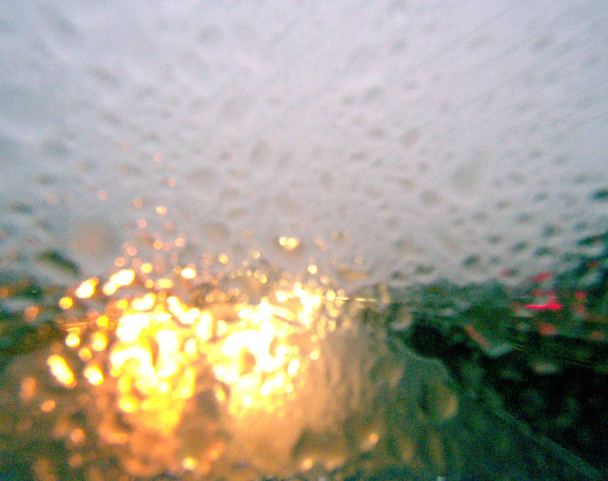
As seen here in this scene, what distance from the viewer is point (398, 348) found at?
33.0 feet

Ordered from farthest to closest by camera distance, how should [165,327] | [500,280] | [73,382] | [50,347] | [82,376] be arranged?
1. [500,280]
2. [165,327]
3. [50,347]
4. [82,376]
5. [73,382]

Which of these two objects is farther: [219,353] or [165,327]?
[165,327]

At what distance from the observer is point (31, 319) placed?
36495mm

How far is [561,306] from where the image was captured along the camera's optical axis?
1518 cm

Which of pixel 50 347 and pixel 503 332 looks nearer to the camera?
pixel 503 332

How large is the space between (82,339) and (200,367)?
11.1m

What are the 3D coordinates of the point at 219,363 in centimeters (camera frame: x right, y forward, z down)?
(-217, 894, 321)

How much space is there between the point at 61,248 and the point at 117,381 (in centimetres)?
1311

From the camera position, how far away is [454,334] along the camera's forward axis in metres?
8.73

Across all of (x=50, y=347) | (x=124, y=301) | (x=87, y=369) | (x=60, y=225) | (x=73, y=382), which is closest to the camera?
(x=73, y=382)

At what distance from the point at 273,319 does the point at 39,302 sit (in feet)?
275

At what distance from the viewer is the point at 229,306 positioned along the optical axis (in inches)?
1756

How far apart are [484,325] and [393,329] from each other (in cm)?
731

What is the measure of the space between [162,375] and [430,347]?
23.9 ft

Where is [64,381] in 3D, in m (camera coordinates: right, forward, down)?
(-5.17, 7.59, 3.09)

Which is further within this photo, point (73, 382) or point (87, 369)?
point (87, 369)

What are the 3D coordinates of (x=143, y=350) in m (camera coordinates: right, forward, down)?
(-5.43, 11.99, 3.81)

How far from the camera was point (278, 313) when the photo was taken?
58.5 feet

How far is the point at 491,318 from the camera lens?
7.11 m

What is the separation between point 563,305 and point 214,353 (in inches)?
598

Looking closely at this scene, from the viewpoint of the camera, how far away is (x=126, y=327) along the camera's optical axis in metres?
23.9

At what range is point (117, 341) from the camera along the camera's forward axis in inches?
609
